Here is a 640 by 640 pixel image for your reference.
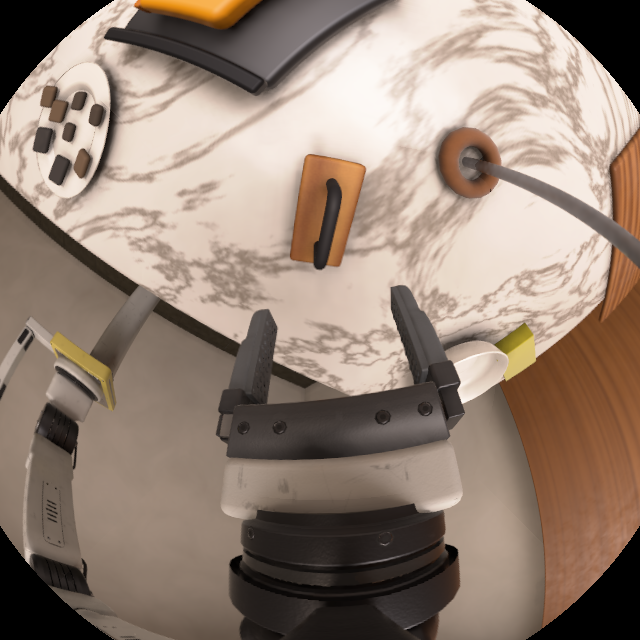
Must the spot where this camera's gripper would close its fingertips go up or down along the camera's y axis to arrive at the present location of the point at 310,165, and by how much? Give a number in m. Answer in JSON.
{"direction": "up", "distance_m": 0.118}

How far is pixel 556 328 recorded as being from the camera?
13.03 inches

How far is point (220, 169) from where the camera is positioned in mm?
169

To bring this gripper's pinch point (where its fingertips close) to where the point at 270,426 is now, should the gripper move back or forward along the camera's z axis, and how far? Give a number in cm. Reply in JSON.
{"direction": "back", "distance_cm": 6.4}

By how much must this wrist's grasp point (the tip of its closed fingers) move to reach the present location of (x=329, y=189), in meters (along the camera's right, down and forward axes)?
(0.000, -0.081, 0.008)

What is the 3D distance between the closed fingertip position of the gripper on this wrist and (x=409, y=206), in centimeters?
15.1

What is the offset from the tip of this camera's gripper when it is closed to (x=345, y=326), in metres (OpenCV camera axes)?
(0.029, 0.016, 0.183)

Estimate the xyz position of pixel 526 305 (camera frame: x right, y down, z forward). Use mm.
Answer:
(361, -25, 285)

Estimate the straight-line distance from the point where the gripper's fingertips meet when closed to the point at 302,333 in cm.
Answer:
19.6

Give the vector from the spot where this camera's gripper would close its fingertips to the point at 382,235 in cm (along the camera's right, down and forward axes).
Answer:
(5.9, -8.1, 9.2)

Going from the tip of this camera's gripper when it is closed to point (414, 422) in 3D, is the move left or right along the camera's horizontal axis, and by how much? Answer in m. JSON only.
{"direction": "right", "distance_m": 0.021}

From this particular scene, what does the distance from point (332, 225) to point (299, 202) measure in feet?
0.185

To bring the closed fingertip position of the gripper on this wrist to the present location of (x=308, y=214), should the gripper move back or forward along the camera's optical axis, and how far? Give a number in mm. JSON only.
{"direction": "forward", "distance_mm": 56}

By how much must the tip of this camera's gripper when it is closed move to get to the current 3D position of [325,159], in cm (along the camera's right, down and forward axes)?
(-0.2, -12.2, 2.3)

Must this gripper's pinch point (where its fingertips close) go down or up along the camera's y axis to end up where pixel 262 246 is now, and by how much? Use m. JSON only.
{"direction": "up", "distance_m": 0.071}

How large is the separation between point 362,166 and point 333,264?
0.099 meters

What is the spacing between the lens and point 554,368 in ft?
1.837

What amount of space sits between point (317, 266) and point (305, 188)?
0.070 metres

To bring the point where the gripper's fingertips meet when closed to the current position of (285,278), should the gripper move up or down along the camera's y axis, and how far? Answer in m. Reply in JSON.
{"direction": "up", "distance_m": 0.041}

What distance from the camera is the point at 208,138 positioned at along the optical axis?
0.477 ft
